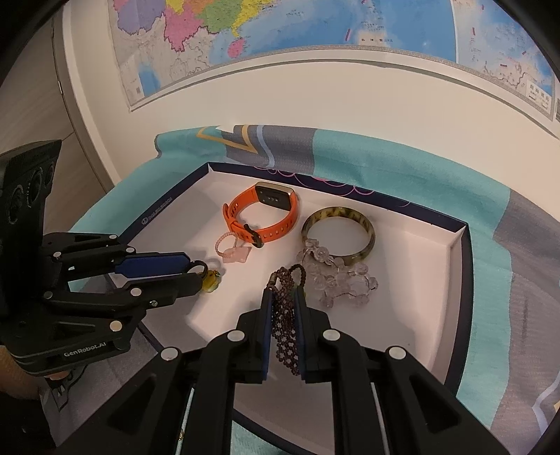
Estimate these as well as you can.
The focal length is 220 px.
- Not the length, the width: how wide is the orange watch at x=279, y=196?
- about 64 mm
